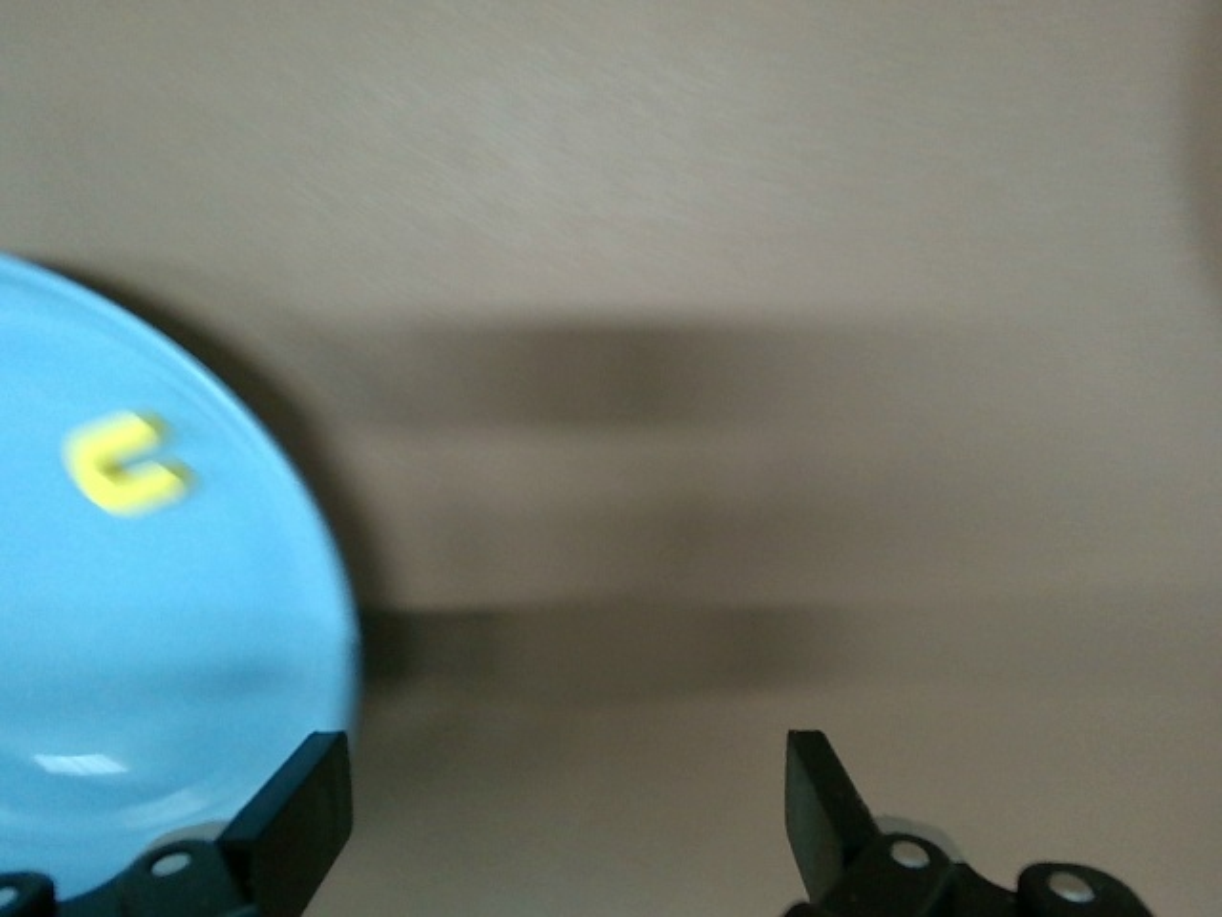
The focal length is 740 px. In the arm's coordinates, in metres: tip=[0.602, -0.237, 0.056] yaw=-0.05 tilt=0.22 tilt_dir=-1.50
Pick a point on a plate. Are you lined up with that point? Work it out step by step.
Plate: pixel (180, 631)
Going straight down, the gripper lands at: (576, 608)
Offset right in the image ≈ -0.116 m
Offset up in the image ≈ 0.001 m
Image right, in the arm's axes = (cos(yaw), sin(yaw)) = (cos(-0.05), sin(-0.05)) = (0.999, -0.050)
Image up, in the arm's axes = (-sin(yaw), cos(yaw)) = (0.050, 0.999)
Move = offset right × image right + offset up × image up = -0.116 × (0.999, -0.050) + 0.001 × (0.050, 0.999) = (-0.116, 0.007) m
Target = tip + move = (0.602, -0.237) + (-0.116, 0.007) = (0.486, -0.230) m
Length of the move = √((-0.116)² + 0.007²) = 0.116 m
Lined up (within 0.02 m)? 0.116 ≥ 0.02, so no
